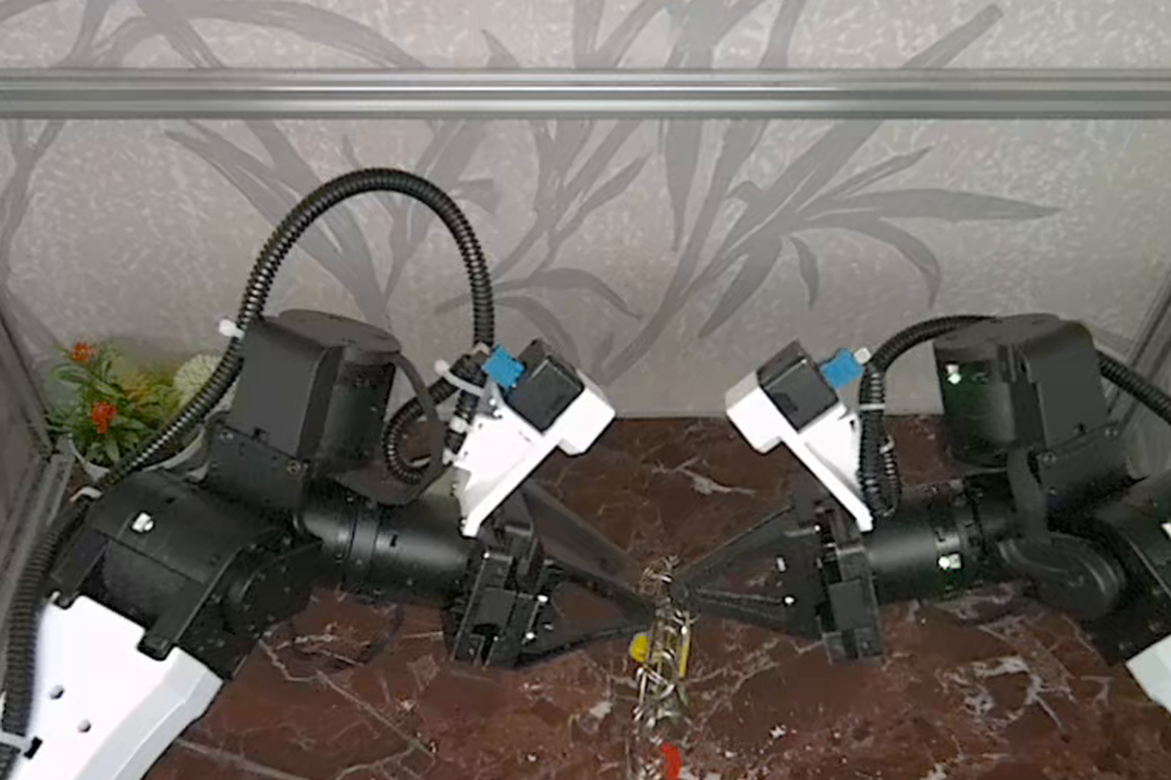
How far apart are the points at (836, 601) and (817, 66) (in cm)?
61.7
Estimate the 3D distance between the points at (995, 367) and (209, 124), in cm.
75.1
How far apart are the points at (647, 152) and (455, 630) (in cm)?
66.0
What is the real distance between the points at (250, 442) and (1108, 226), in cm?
94.4
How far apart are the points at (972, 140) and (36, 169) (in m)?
0.853
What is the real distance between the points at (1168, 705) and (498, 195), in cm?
75.7
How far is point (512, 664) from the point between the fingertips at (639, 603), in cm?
8.4
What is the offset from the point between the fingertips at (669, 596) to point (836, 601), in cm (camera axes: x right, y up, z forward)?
7.3, 0.2, -5.9
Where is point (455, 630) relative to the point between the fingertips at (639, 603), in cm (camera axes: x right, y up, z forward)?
-9.1, -0.8, -6.1
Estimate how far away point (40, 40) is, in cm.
94.0
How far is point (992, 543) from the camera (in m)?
0.542
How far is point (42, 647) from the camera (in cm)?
44.2
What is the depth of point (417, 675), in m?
1.029
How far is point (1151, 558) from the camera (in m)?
0.460
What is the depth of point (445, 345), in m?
1.207
